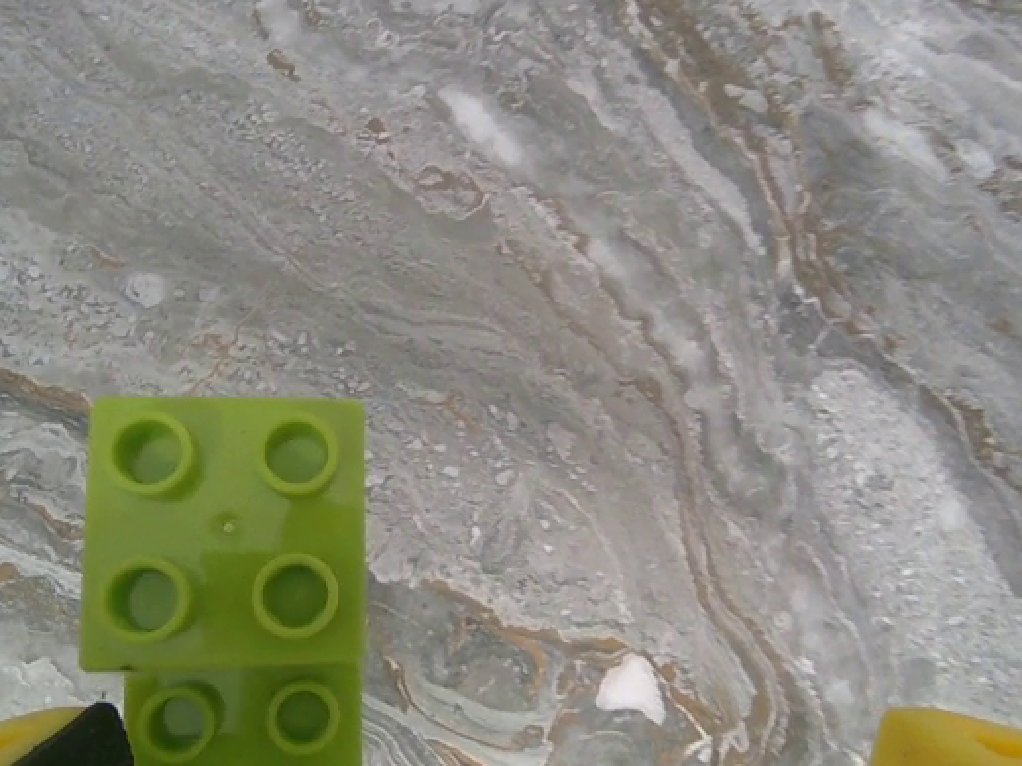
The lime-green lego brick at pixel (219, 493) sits 9.3 cm from the camera.
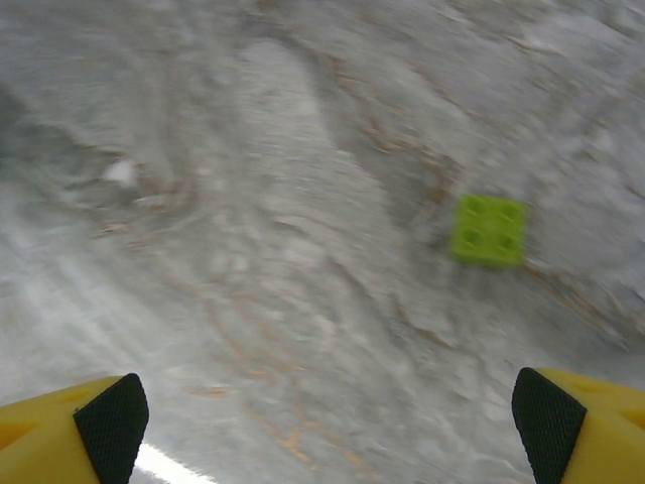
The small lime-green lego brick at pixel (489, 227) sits 19.3 cm from the camera.
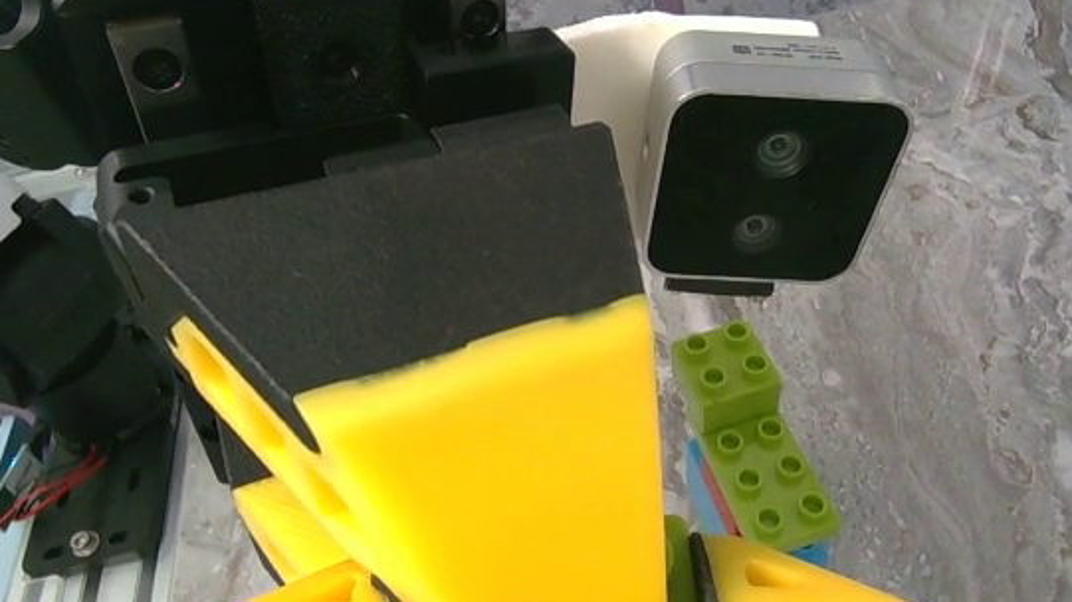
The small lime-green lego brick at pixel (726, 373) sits 28.0 cm from the camera.
